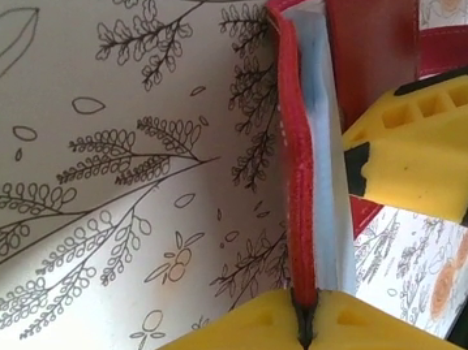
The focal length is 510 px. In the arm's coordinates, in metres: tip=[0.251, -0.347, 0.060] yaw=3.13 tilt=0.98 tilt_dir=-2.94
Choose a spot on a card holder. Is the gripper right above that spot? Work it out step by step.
Card holder: pixel (366, 1)
Spot straight below the gripper: (145, 250)
Gap right in the image ≈ 0.082 m
Gap up in the image ≈ 0.054 m
Image right, in the arm's axes = (cos(yaw), sin(yaw)) = (cos(3.13), sin(3.13)) = (-1.000, 0.012)
Image up, in the arm's axes = (-sin(yaw), cos(yaw)) = (-0.012, -1.000)
Move = gap right · image right + gap up · image up = 0.082 · (-1.000, 0.012) + 0.054 · (-0.012, -1.000) = (-0.083, -0.053) m
New position = tip + move = (0.251, -0.347) + (-0.083, -0.053) = (0.168, -0.400) m
Length of the move = √((-0.083)² + (-0.053)²) = 0.098 m
Lined up (within 0.02 m)? 0.098 ≥ 0.02, so no
